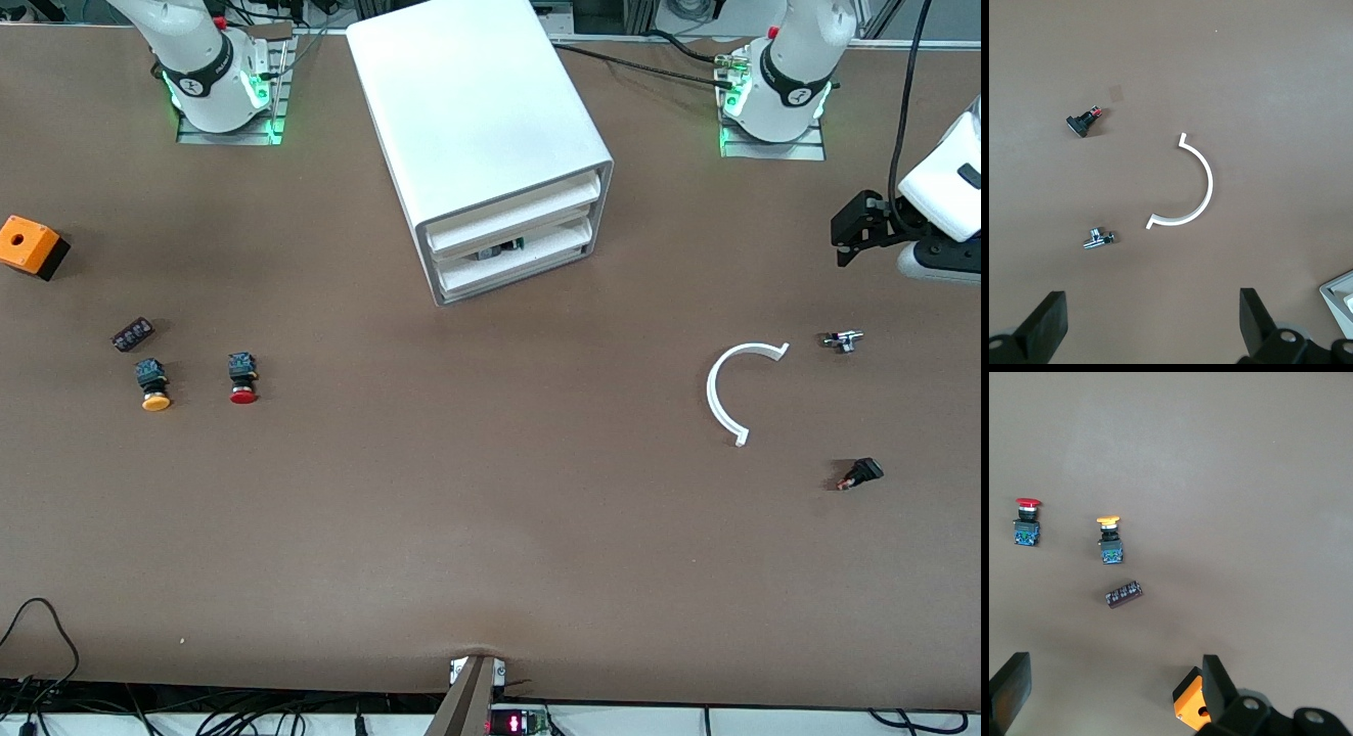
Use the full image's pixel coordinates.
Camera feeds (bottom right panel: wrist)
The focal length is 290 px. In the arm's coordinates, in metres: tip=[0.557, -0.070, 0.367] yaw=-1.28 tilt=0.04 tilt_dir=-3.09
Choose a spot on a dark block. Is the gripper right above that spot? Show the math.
Dark block: at (1124, 594)
Spot straight below the gripper: (1132, 555)
Error right in the image ≈ -0.015 m
Error up in the image ≈ -0.065 m
Image right, in the arm's axes = (cos(yaw), sin(yaw)) = (cos(-1.28), sin(-1.28)) = (0.287, -0.958)
Image up, in the arm's axes = (-sin(yaw), cos(yaw)) = (0.958, 0.287)
Move = error right × image right + error up × image up = -0.015 × (0.287, -0.958) + (-0.065) × (0.958, 0.287) = (-0.067, -0.004) m
Target = tip + move = (0.557, -0.070) + (-0.067, -0.004) = (0.490, -0.074) m
Length of the move = √((-0.067)² + (-0.004)²) = 0.067 m
Lined up (within 0.02 m)? 0.067 ≥ 0.02, so no
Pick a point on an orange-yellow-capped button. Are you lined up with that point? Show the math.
Orange-yellow-capped button: at (1109, 537)
Spot straight below the gripper: (1132, 555)
Error right in the image ≈ -0.037 m
Error up in the image ≈ 0.036 m
Image right, in the arm's axes = (cos(yaw), sin(yaw)) = (cos(-1.28), sin(-1.28)) = (0.287, -0.958)
Image up, in the arm's axes = (-sin(yaw), cos(yaw)) = (0.958, 0.287)
Move = error right × image right + error up × image up = -0.037 × (0.287, -0.958) + 0.036 × (0.958, 0.287) = (0.024, 0.046) m
Target = tip + move = (0.557, -0.070) + (0.024, 0.046) = (0.581, -0.024) m
Length of the move = √(0.024² + 0.046²) = 0.052 m
Lined up (within 0.02 m)? 0.052 ≥ 0.02, so no
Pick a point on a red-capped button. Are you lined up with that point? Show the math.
Red-capped button: at (1028, 522)
Spot straight below the gripper: (1132, 555)
Error right in the image ≈ -0.176 m
Error up in the image ≈ 0.064 m
Image right, in the arm's axes = (cos(yaw), sin(yaw)) = (cos(-1.28), sin(-1.28)) = (0.287, -0.958)
Image up, in the arm's axes = (-sin(yaw), cos(yaw)) = (0.958, 0.287)
Move = error right × image right + error up × image up = -0.176 × (0.287, -0.958) + 0.064 × (0.958, 0.287) = (0.011, 0.187) m
Target = tip + move = (0.557, -0.070) + (0.011, 0.187) = (0.568, 0.117) m
Length of the move = √(0.011² + 0.187²) = 0.187 m
Lined up (within 0.02 m)? 0.187 ≥ 0.02, so no
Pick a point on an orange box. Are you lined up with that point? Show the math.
Orange box: at (1190, 705)
Spot straight below the gripper: (1132, 555)
Error right in the image ≈ 0.096 m
Error up in the image ≈ -0.254 m
Image right, in the arm's axes = (cos(yaw), sin(yaw)) = (cos(-1.28), sin(-1.28)) = (0.287, -0.958)
Image up, in the arm's axes = (-sin(yaw), cos(yaw)) = (0.958, 0.287)
Move = error right × image right + error up × image up = 0.096 × (0.287, -0.958) + (-0.254) × (0.958, 0.287) = (-0.216, -0.165) m
Target = tip + move = (0.557, -0.070) + (-0.216, -0.165) = (0.341, -0.235) m
Length of the move = √((-0.216)² + (-0.165)²) = 0.272 m
Lined up (within 0.02 m)? 0.272 ≥ 0.02, so no
